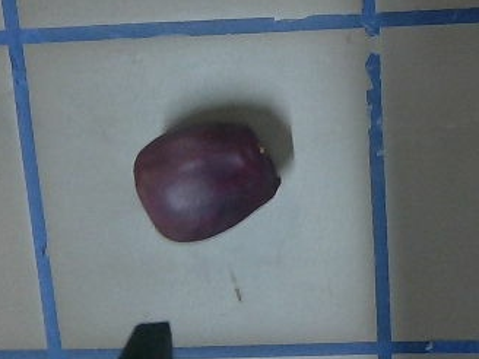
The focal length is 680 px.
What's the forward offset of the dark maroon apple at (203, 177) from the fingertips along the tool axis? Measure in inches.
9
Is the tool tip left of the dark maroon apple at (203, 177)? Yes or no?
no
